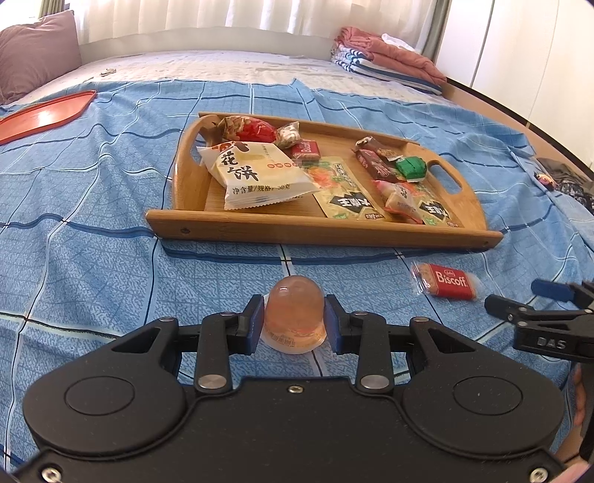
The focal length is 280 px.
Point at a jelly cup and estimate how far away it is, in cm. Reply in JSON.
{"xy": [293, 314], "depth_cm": 13.8}
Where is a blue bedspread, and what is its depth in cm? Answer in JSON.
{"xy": [92, 268], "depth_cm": 16.7}
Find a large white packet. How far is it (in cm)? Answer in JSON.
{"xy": [256, 174], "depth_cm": 24.4}
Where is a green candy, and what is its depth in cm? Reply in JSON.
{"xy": [410, 168], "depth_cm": 35.0}
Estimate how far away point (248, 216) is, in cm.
20.9
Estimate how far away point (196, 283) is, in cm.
18.5
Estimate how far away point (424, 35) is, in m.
1.34
